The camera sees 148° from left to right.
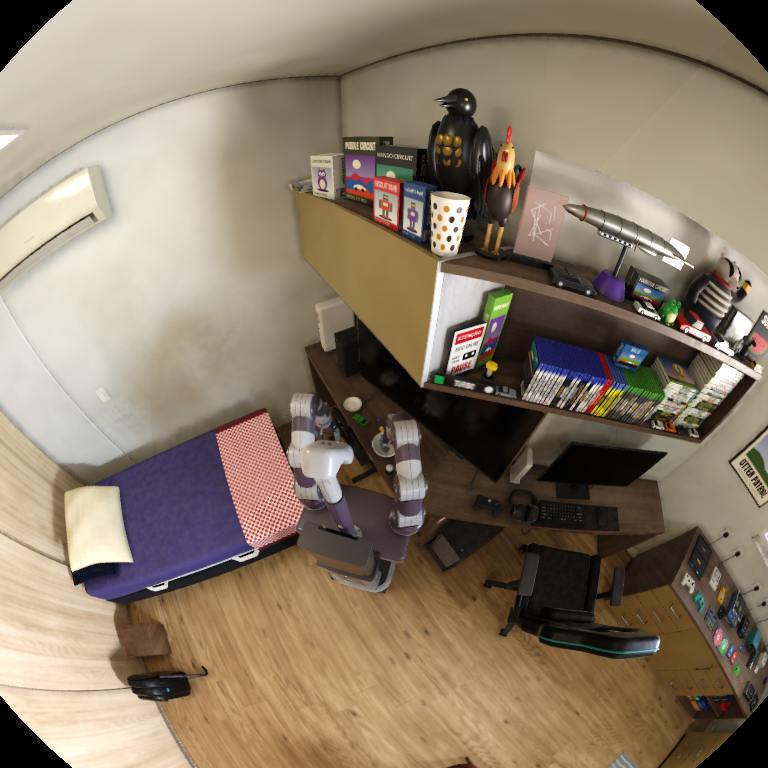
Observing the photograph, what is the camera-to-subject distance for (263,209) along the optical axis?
1344 millimetres

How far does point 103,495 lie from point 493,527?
102.01 inches

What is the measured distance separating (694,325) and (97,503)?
3.049 meters

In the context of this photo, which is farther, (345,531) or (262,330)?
(262,330)

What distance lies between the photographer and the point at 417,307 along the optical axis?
819mm

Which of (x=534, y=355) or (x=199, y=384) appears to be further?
(x=199, y=384)

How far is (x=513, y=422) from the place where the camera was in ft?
3.598

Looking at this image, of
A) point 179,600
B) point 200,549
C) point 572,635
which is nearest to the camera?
point 572,635

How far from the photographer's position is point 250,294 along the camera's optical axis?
5.427 feet

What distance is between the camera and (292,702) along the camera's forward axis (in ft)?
3.531

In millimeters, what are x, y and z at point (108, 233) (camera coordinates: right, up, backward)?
(-1394, 761, -904)

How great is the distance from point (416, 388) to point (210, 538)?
1478 mm

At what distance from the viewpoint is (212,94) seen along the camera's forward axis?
2.454ft

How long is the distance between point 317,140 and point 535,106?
1.224 metres

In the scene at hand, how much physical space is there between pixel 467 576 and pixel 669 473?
160.0 cm

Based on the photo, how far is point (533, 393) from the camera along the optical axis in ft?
2.907

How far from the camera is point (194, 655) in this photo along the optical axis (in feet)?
3.885

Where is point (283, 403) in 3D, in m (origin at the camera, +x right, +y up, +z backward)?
(-0.857, -0.166, -2.439)

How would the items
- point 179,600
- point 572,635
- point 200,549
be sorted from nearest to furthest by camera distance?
point 572,635 < point 200,549 < point 179,600

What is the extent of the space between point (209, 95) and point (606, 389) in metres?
2.066

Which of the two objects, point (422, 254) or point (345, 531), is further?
point (345, 531)

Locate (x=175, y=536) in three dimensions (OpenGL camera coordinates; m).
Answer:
(-1.280, -0.936, -1.347)

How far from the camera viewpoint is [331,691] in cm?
116.9
